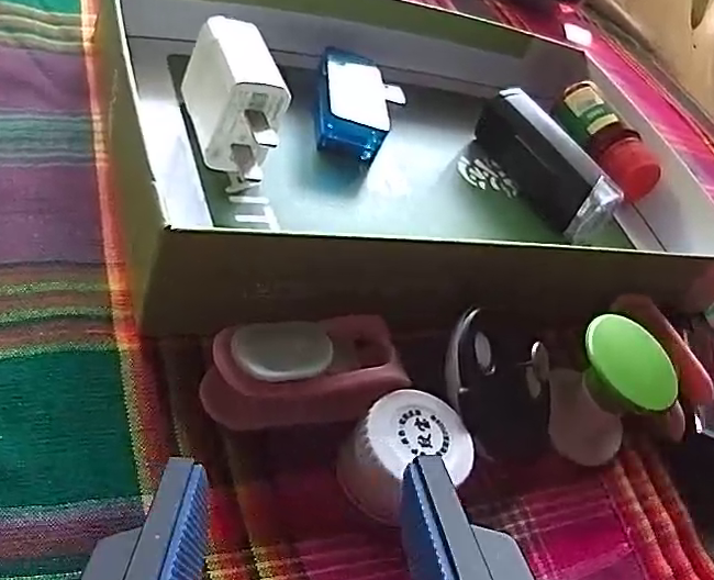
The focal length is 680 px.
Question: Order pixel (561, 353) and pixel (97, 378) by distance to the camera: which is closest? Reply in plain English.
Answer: The closer one is pixel (97, 378).

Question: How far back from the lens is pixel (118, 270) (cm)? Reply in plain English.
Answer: Pixel (118, 270) sits about 16.6 cm away.

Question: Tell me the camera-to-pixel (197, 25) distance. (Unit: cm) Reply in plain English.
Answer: Its depth is about 24.5 cm.

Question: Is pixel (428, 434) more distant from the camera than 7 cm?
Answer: Yes.

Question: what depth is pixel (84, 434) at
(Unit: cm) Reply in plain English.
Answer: Estimated at 13.5 cm.

